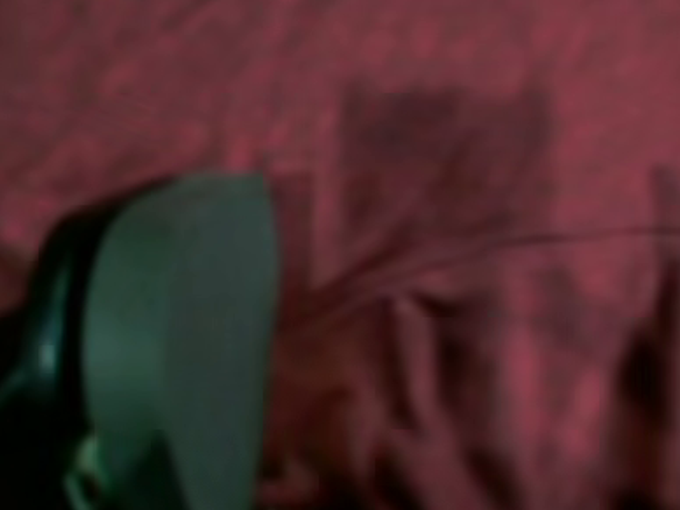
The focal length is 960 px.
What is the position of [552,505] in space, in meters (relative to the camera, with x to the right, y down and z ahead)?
(0.039, 0.046, 0.171)

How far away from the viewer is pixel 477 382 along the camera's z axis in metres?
0.172

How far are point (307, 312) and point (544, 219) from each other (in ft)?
0.154

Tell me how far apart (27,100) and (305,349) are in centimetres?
6.3

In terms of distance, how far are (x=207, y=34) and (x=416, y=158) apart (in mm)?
42

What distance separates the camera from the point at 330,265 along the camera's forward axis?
0.175 meters

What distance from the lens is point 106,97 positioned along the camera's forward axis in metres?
0.174

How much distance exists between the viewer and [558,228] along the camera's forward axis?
0.177m

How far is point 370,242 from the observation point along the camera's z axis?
0.175 meters

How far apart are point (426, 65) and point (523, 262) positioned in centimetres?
4.0

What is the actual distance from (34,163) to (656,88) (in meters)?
0.114

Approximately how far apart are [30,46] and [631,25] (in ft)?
0.357

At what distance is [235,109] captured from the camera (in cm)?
17.5

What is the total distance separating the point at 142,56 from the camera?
0.572 ft

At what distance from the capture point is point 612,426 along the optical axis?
0.173m

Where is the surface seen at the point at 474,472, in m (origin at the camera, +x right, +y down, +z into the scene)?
(0.024, 0.039, 0.169)

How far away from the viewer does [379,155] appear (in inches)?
6.94

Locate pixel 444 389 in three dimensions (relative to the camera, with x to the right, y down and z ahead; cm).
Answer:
(1.9, 2.4, 17.2)
